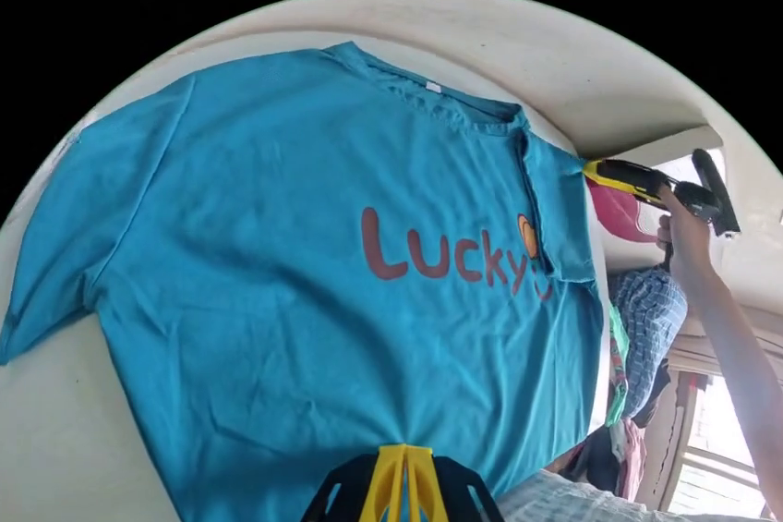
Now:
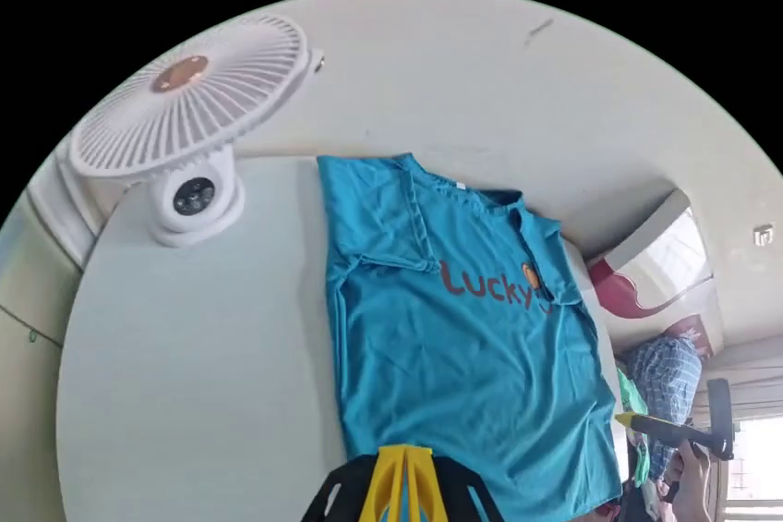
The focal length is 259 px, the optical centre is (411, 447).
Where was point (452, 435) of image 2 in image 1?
[318, 442]
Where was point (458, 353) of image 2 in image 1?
[324, 284]
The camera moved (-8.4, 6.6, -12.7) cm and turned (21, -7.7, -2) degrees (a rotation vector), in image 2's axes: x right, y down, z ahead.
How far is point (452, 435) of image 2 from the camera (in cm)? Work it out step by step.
Same point in image 1: (318, 442)
Lens distortion: small
Corrected for the turn = (318, 442) rotated by (-21, 7.7, 2) degrees = (350, 536)
Parallax in x = 350 − 452 = -102 px
Pixels from centre = 350 − 411 = -61 px
Depth = (focal length × move right − pixels from centre × move ahead) / parallax = (259 × (-8.4) − (-61) × (-12.7)) / (-102) = (-2175.6 − 774.7) / (-102) = -2950.3 / (-102) = 28.9 cm
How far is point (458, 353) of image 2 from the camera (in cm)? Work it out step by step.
Same point in image 1: (324, 284)
Lens distortion: too large to triangulate
Depth ≈ 28.9 cm
